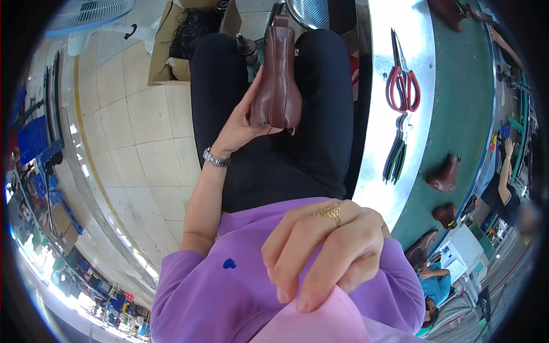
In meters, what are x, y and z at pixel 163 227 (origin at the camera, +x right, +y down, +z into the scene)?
(-1.174, 0.572, 1.504)

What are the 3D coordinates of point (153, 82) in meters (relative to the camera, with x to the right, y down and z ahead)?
(-0.540, -0.401, 0.559)

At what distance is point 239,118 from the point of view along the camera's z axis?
0.901 feet

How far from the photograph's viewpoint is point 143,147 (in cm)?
106.3

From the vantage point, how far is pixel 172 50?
1.840 ft

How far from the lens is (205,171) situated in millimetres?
312

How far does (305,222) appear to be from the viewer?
0.10 meters

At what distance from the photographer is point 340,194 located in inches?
15.81

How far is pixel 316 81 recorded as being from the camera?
282 mm

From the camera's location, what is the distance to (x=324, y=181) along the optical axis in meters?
0.36

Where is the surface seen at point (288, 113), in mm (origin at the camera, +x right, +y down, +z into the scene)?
(16, -71, 199)

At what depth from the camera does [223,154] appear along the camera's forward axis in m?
0.30
